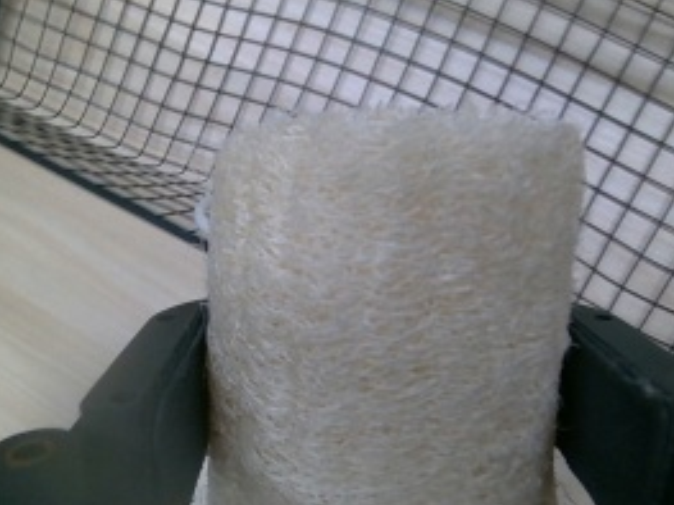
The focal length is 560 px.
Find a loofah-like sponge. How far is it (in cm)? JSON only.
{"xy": [393, 214], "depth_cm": 6.7}
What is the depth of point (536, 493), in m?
0.081
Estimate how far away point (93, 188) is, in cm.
18.6
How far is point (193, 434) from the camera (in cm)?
8.4
